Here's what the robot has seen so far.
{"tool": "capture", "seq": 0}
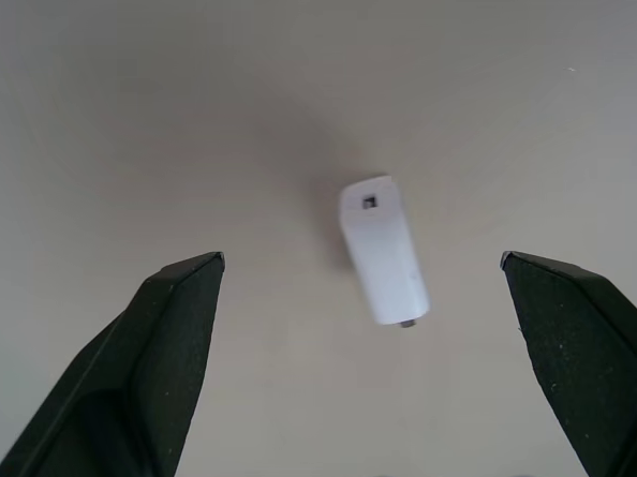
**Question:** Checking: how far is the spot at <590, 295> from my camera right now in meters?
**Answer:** 0.071 m.

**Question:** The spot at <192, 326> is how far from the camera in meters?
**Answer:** 0.081 m.

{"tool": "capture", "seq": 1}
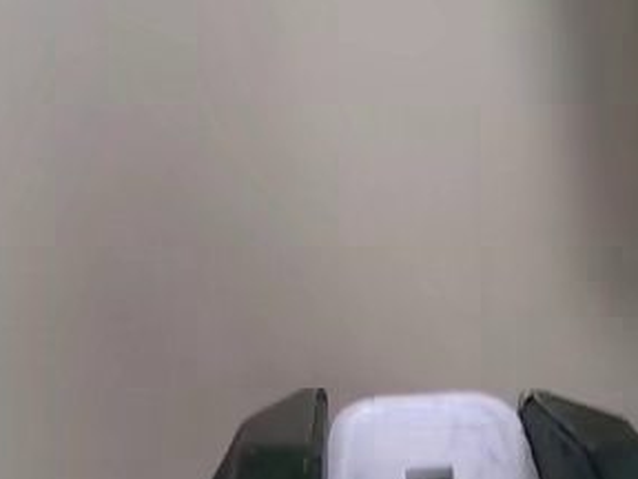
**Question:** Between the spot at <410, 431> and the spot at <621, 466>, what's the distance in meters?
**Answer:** 0.025 m.

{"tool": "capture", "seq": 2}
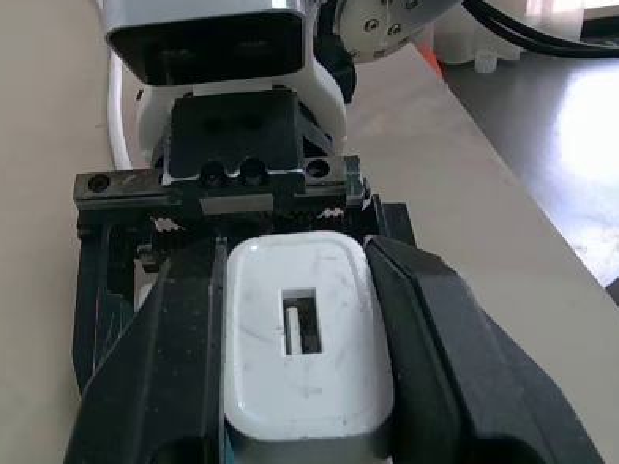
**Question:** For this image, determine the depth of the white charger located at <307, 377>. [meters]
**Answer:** 0.079 m.

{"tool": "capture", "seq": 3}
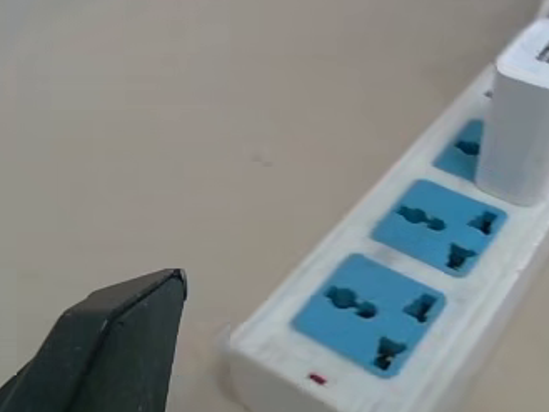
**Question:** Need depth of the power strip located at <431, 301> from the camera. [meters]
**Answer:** 0.185 m.

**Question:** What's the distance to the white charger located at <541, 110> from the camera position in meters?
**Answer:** 0.184 m.

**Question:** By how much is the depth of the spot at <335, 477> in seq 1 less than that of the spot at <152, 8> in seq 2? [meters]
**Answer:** 0.032 m.

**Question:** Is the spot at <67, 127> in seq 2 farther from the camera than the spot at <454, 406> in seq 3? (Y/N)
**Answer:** Y.

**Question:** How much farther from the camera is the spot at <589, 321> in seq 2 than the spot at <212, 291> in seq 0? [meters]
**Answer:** 0.104 m.

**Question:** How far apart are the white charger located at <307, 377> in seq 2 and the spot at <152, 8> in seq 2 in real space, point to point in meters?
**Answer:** 0.078 m.

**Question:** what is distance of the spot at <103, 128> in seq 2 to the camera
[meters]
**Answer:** 0.290 m.

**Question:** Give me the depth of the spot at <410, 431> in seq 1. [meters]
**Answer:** 0.091 m.

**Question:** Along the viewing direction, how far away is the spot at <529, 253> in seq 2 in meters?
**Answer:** 0.226 m.

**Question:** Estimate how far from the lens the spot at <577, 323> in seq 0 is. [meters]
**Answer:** 0.074 m.

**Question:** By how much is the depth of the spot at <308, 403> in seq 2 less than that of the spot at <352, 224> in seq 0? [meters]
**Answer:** 0.066 m.

